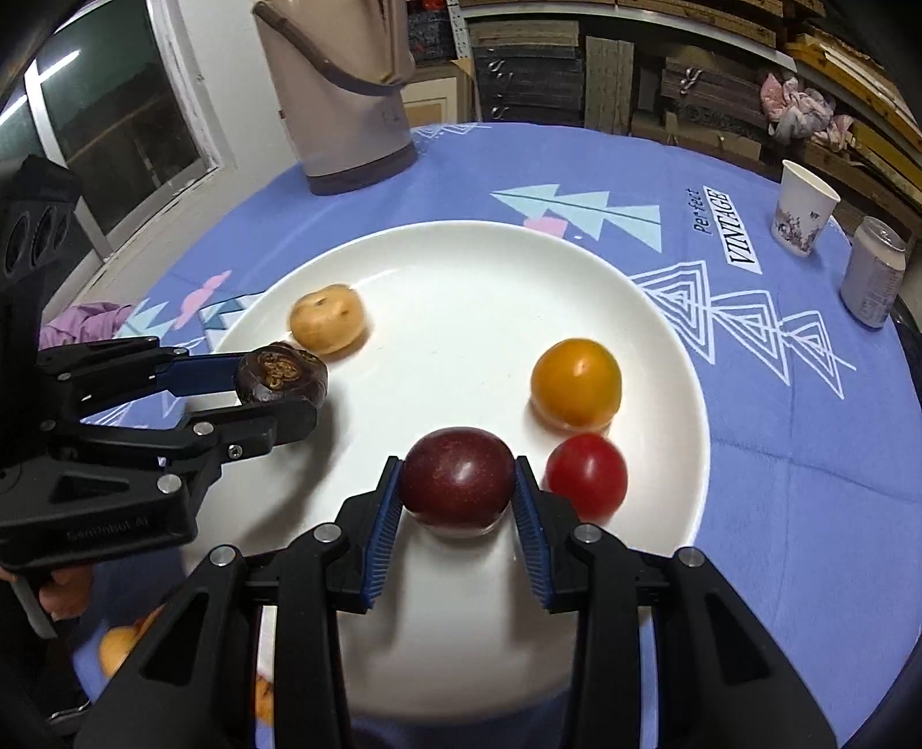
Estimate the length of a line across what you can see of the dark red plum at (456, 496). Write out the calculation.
Real size ~ 3.6 cm
Edge pixels: (456, 427), (456, 537)
Size in pixels = 537 - 427 = 110 px
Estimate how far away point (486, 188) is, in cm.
31.9
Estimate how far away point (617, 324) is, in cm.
16.4
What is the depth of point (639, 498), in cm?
12.0
